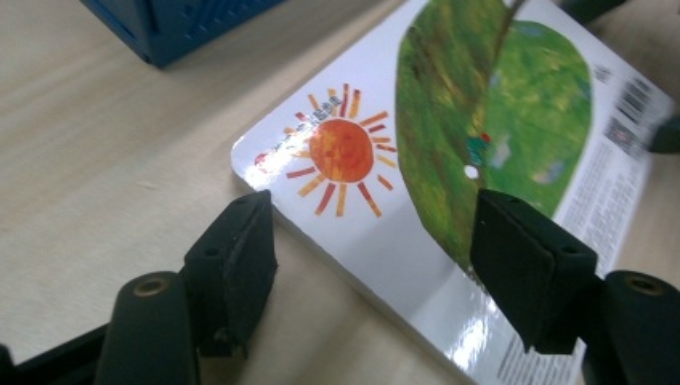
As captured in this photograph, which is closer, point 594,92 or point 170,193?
point 170,193

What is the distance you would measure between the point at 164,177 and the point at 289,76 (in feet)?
0.196

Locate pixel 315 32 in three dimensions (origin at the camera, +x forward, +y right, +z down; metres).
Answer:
(0.147, -0.011, -0.068)

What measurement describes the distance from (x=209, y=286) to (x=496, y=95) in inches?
5.28

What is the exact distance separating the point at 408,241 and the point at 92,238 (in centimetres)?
9.4

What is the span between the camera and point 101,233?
0.320 ft

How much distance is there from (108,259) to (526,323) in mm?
106

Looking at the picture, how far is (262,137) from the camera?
0.116m

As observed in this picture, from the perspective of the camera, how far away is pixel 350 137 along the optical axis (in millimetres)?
123

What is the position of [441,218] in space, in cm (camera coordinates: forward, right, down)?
(11.9, 3.5, 0.9)

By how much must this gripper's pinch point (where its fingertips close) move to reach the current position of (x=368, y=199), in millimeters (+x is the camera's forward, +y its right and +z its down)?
(3, 0, -5)

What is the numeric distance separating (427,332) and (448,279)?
18 millimetres

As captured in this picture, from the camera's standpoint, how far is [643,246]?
0.510 feet

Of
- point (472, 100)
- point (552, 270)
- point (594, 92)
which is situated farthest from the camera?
point (594, 92)

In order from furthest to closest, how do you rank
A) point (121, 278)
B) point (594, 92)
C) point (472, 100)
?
1. point (594, 92)
2. point (472, 100)
3. point (121, 278)

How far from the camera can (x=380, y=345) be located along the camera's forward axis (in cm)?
10.7

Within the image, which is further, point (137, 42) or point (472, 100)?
point (472, 100)

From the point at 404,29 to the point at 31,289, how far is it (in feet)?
0.501

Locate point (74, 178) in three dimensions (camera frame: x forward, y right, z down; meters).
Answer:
(0.101, -0.077, -0.004)

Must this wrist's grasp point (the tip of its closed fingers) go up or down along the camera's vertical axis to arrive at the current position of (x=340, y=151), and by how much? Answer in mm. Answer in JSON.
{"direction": "up", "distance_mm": 22}

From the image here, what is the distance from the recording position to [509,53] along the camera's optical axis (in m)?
0.155

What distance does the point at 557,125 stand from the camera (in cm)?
14.8

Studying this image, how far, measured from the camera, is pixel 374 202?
11.7 cm

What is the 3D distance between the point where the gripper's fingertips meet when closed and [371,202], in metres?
0.005

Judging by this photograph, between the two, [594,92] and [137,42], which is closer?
[137,42]

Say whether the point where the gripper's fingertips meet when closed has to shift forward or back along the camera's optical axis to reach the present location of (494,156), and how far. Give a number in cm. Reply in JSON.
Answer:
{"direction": "forward", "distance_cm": 2.0}

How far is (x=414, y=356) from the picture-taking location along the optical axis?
0.108 m
